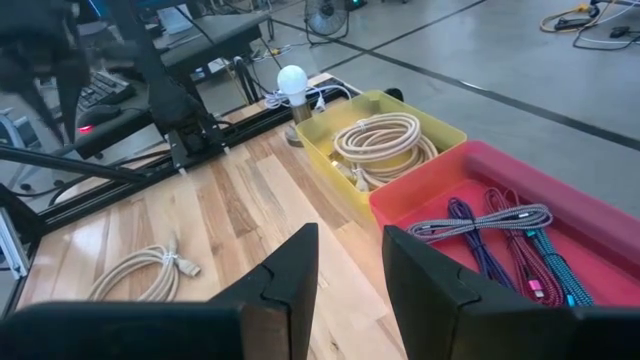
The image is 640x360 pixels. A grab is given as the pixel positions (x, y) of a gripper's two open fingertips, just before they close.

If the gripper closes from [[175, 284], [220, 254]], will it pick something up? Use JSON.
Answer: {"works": false, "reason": "finger_hits_object"}

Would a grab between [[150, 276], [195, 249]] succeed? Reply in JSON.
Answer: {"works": true}

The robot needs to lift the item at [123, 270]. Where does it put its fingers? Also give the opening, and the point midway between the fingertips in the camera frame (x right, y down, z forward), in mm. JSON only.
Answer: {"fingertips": [[158, 269], [185, 245]], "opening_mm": 51, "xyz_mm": [-237, 118, 516]}

